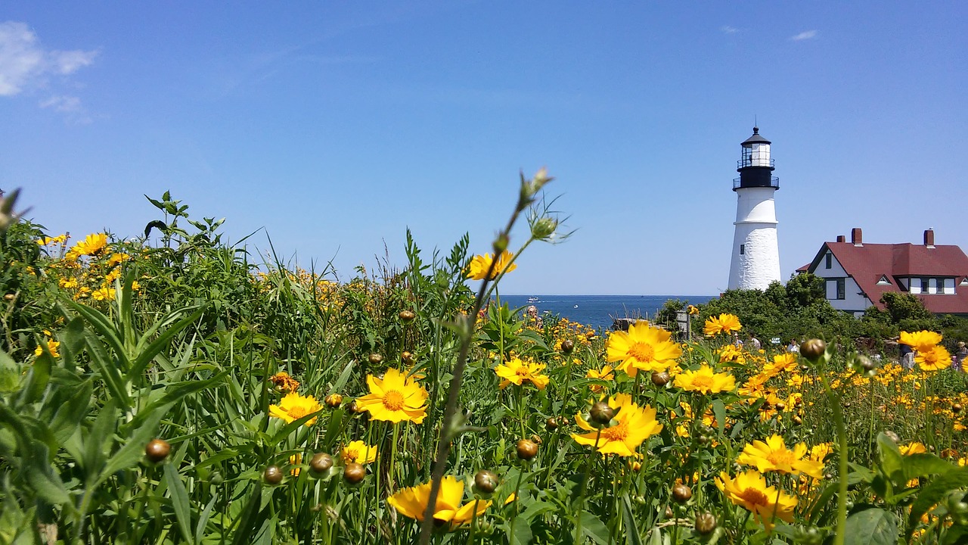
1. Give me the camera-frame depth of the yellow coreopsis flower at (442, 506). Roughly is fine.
~44 cm
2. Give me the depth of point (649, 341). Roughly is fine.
~47 cm
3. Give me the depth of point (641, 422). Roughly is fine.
~46 cm
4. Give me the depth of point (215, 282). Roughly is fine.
~53 cm
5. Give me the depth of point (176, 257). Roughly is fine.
~54 cm
